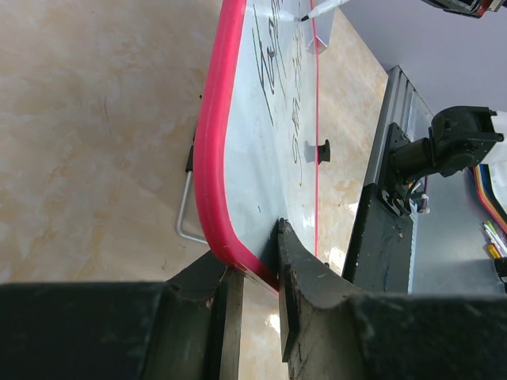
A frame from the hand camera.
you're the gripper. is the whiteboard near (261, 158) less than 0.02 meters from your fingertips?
no
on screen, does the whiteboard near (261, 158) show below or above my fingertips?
above
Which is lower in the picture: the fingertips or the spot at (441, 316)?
the spot at (441, 316)
